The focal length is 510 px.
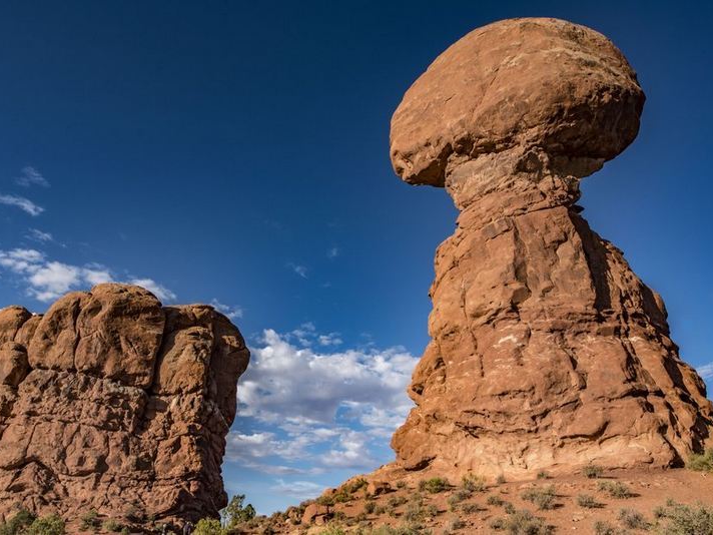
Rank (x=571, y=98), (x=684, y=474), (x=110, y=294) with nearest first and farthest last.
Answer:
(x=684, y=474), (x=571, y=98), (x=110, y=294)

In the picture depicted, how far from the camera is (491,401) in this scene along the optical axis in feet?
61.1

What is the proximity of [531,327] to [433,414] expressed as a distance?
5.64 meters

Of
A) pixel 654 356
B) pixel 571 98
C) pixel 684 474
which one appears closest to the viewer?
pixel 684 474

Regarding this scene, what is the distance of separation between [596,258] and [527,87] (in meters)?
7.95

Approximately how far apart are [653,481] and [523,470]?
12.5 feet

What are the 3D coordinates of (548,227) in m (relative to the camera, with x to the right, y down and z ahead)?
(7.80, -1.61, 20.89)

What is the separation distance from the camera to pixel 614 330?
19043mm

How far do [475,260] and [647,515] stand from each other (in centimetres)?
1099

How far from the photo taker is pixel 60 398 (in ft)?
91.7

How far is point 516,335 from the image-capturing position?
756 inches

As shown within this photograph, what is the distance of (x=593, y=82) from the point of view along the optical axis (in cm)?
2196

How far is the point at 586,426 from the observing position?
55.1 feet

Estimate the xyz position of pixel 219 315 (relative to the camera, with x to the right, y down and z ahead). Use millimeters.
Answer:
(-9208, 3202, 34266)

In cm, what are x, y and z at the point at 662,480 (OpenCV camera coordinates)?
(893, 621, 1505)

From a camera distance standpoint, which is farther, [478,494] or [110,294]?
[110,294]

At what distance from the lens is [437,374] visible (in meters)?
22.6

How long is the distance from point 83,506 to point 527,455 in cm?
2137

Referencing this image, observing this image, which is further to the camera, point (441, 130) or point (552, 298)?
point (441, 130)

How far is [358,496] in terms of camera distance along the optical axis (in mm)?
19801

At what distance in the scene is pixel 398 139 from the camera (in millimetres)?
27116

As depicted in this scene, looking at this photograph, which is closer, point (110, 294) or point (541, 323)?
point (541, 323)

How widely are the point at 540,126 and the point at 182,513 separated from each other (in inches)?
1007
